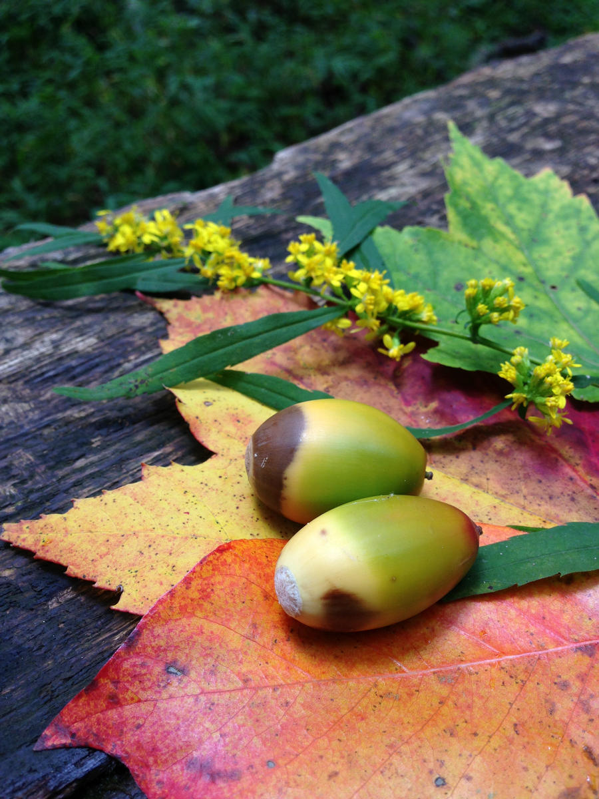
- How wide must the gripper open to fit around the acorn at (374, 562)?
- approximately 0.015 m
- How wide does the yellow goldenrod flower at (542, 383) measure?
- approximately 0.011 m
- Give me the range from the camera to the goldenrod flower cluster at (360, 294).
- approximately 0.143 m
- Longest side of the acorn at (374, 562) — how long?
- approximately 0.025 m
